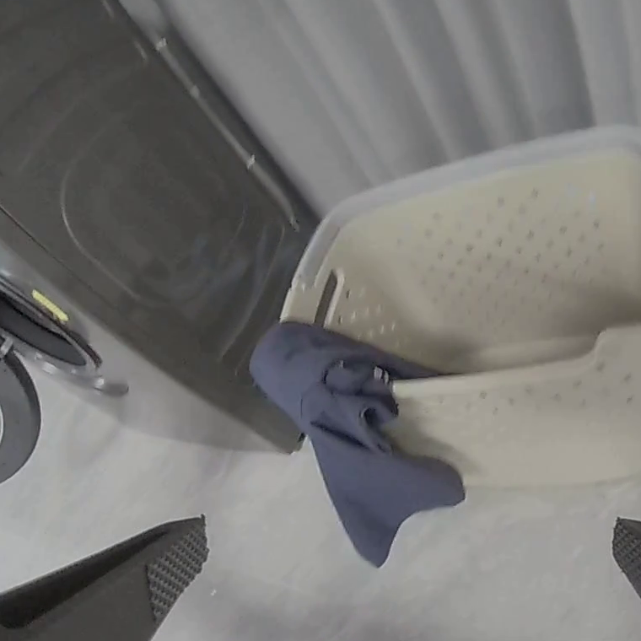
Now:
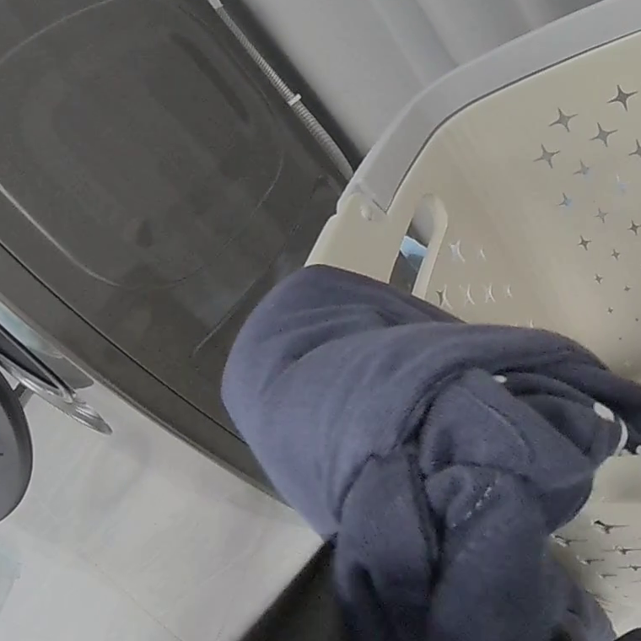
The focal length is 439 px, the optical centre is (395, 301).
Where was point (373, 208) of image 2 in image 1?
[307, 284]
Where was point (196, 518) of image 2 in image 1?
[173, 460]
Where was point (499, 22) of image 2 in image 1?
[400, 102]
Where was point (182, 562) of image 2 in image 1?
[166, 492]
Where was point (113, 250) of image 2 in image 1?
[152, 283]
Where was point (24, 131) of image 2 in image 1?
[95, 213]
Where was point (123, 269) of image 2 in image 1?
[159, 294]
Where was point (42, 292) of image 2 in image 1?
[117, 312]
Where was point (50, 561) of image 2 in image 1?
[35, 515]
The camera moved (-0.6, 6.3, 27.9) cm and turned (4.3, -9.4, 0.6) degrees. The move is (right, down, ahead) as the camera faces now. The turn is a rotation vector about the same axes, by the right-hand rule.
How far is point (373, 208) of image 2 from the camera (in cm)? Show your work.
Match in image 1: (307, 284)
Lens distortion: small
Without the rotation = (307, 284) rotated by (-4.3, 9.4, -0.6) degrees = (380, 318)
Shift in y = 318 − 208 = 110 px
Pixels from centre = 318 − 301 = 17 px
Depth = (focal length × move down − pixels from centre × move ahead) / shift = (439 × 6.3 − 17 × 27.9) / 110 = (2765.7 − 474.3) / 110 = 2291.4 / 110 = 20.8 cm
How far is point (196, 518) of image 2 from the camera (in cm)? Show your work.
Match in image 1: (173, 460)
Lens distortion: too large to triangulate
Depth by eye ≈ 68.4 cm
